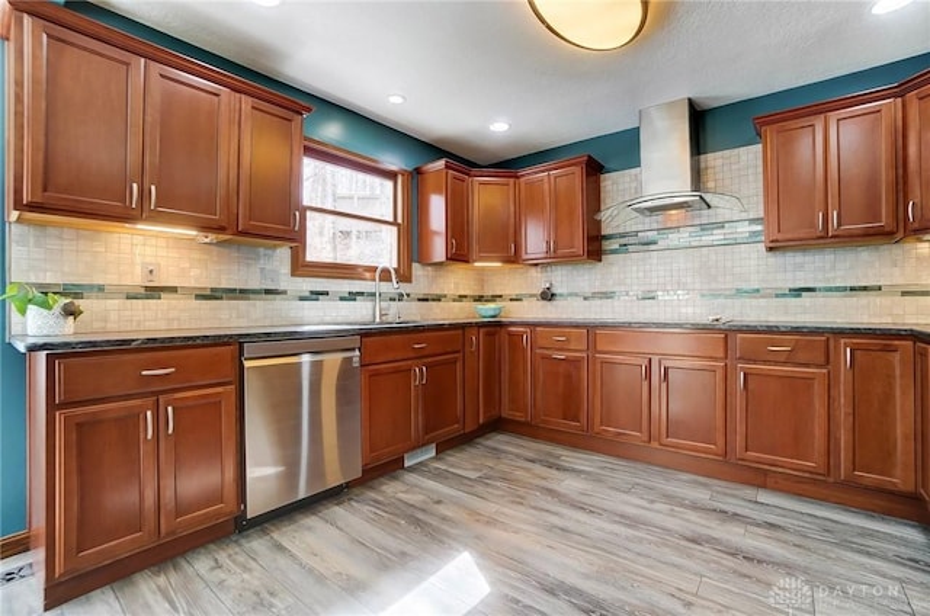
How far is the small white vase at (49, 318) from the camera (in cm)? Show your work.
Edges: (25, 320), (74, 320)
Real size ≈ 20.5 cm
Size in pixels = 74 - 25 = 49 px
Focal length ≈ 430 px
Depth = focal length · real size / size in pixels = 430 · 20.5 / 49 = 179.9 cm
